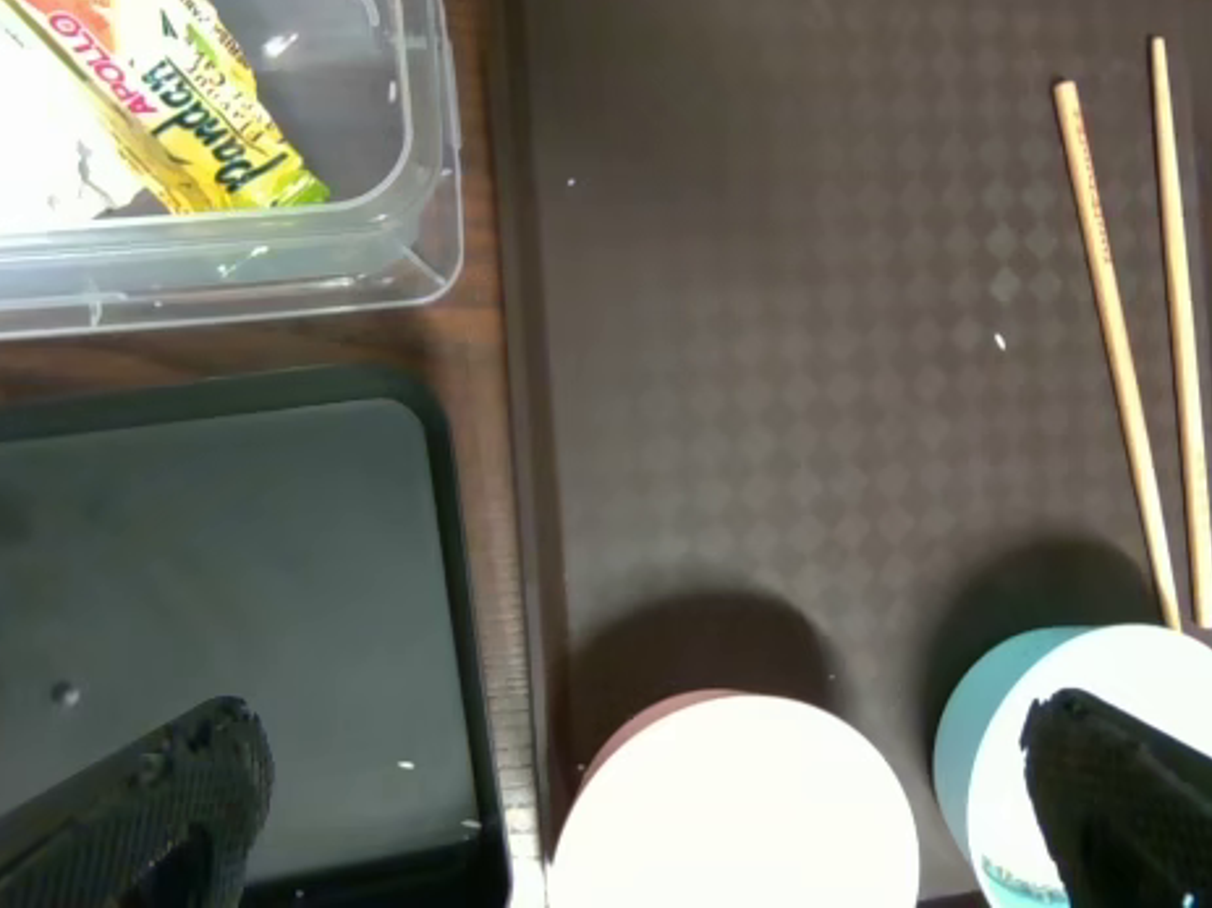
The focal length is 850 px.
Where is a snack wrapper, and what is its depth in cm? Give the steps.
Position in the image: (124, 19)
Edge pixels: (103, 120), (220, 24)
Apparent size = sqrt((220 - 103)^2 + (120 - 24)^2) = 151 px
Real size: about 4.6 cm
Depth = focal length * real size / apparent size = 850 * 4.6 / 151 = 25.9 cm
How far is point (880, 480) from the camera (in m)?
0.323
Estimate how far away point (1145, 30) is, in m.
0.344
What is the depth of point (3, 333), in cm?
26.8
